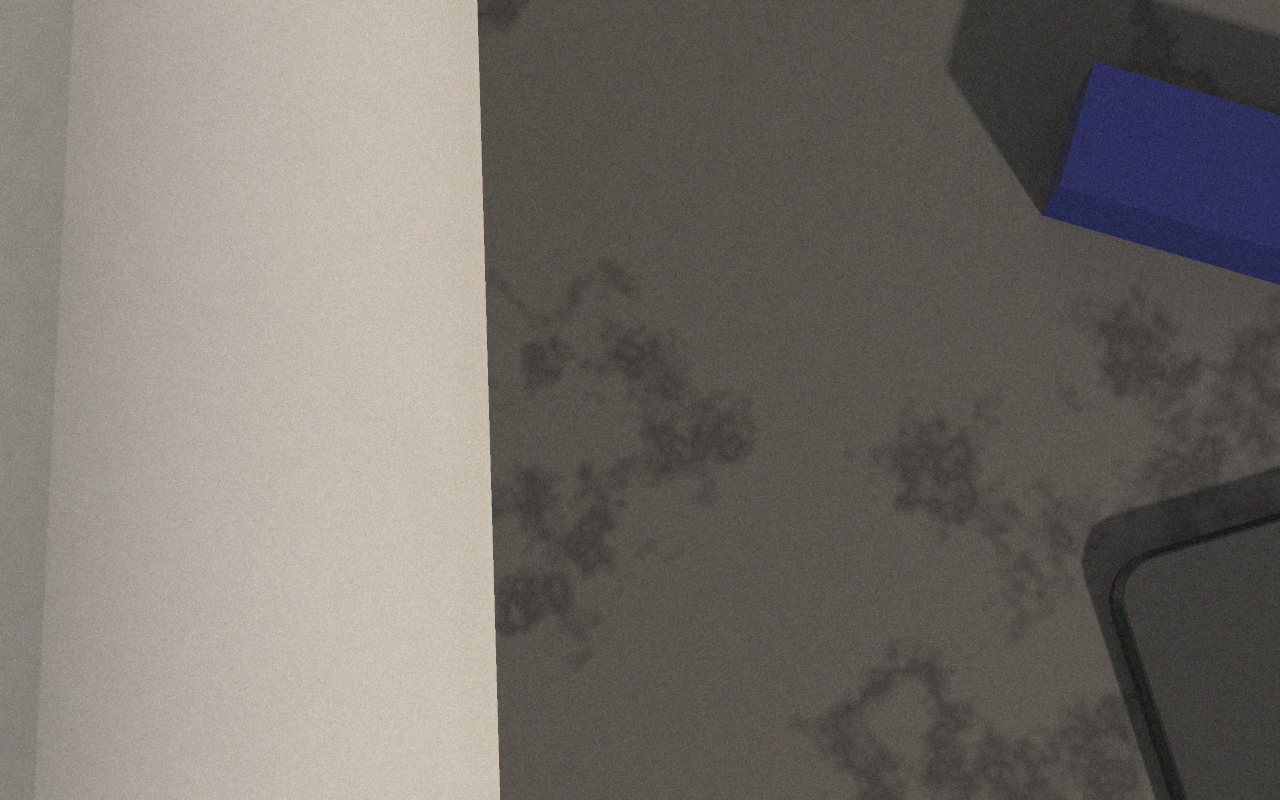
- estimated 3D distance, point column 1212, row 682 to point column 1009, row 241: 4 inches
- point-to-point distance point column 1206, row 612–point column 1113, row 190: 4 inches
- point column 509, row 707 distance from point column 1189, row 607: 6 inches
- camera range to point column 1189, row 607: 23 inches
- depth of point column 1113, row 190: 23 inches
